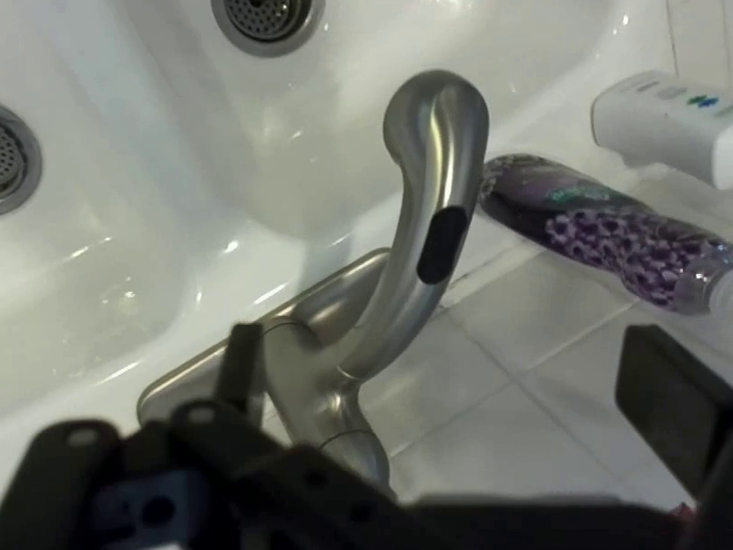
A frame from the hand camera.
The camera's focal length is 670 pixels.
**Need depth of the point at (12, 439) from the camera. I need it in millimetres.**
513

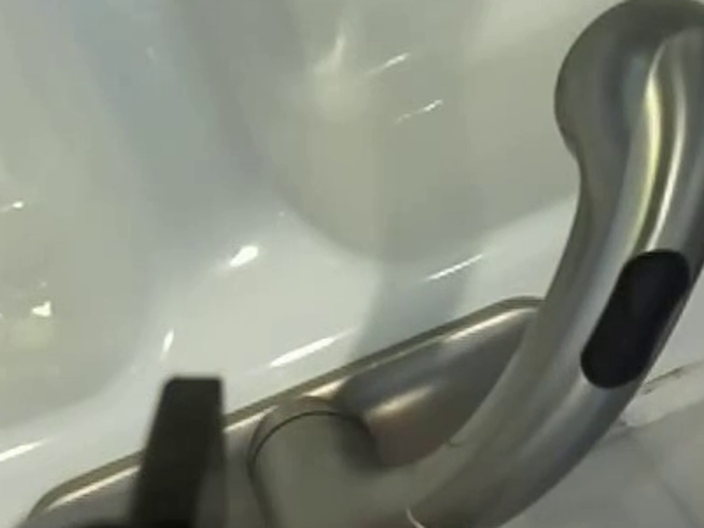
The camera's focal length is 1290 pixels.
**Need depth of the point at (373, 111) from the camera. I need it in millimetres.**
708

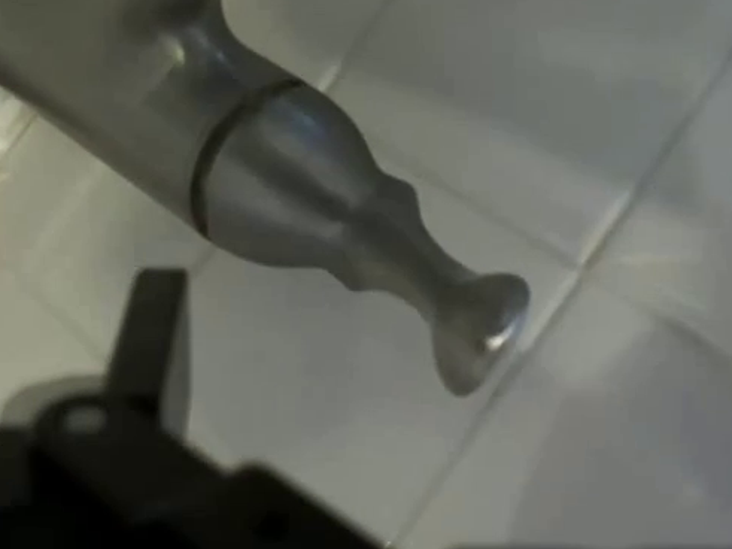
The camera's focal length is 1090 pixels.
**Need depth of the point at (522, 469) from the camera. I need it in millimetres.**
314

